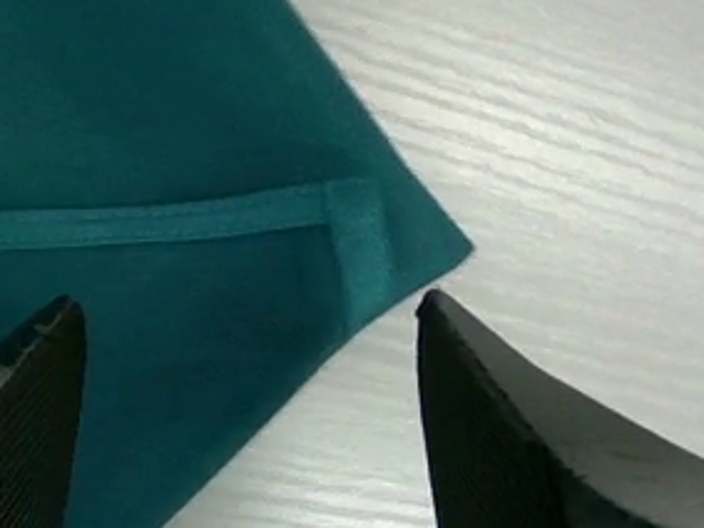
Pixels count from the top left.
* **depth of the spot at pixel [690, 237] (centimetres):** 23.1
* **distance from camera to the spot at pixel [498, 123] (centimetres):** 21.8
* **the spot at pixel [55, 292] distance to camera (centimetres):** 19.8
